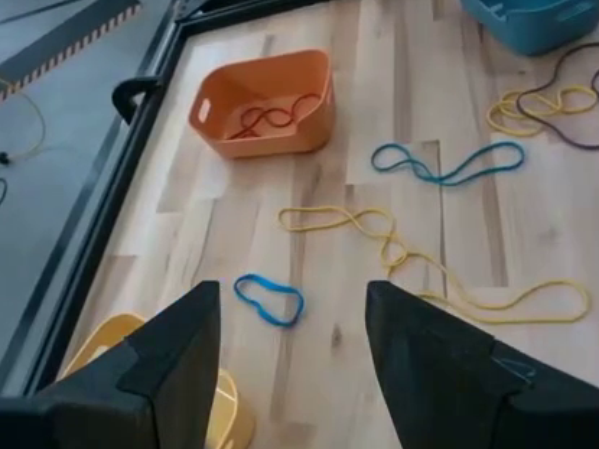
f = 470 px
Input: Where is the yellow basket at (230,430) relative to my fingertips, in my own frame in meters? Tell me briefly.
Output: I'd say 0.025 metres left, 0.183 metres down and 0.146 metres forward.
